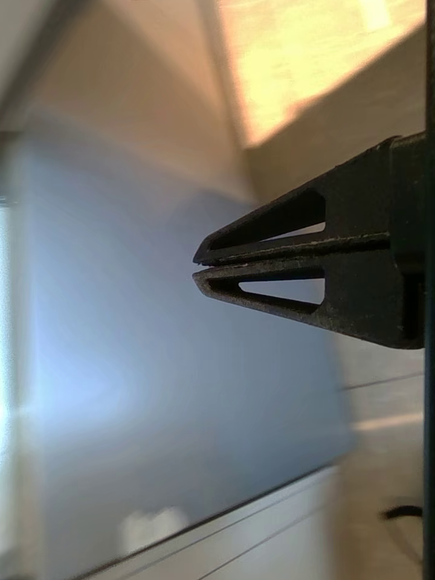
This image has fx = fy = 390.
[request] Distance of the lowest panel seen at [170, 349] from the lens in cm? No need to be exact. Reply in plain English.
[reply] 67 centimeters.
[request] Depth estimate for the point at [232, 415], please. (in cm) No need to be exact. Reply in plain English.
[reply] That's 71 centimeters.
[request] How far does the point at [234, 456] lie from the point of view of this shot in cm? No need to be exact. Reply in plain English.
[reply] I'd say 68 centimeters.
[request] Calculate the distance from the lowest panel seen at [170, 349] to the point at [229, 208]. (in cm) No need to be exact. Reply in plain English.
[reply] About 49 centimeters, straight-line.
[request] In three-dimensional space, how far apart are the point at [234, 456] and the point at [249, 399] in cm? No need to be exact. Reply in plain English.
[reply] Roughly 13 centimeters in a straight line.
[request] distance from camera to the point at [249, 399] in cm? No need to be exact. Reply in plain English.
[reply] 77 centimeters or so.
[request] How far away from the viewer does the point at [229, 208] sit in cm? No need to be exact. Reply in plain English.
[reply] Approximately 103 centimeters.
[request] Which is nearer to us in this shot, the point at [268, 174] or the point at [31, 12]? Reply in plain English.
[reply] The point at [31, 12] is nearer.
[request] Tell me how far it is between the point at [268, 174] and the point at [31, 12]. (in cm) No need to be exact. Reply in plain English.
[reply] Close to 92 centimeters.
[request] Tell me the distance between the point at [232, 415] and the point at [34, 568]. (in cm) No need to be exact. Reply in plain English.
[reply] Around 39 centimeters, point to point.
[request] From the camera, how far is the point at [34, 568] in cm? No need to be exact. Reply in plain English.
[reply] Maybe 40 centimeters.
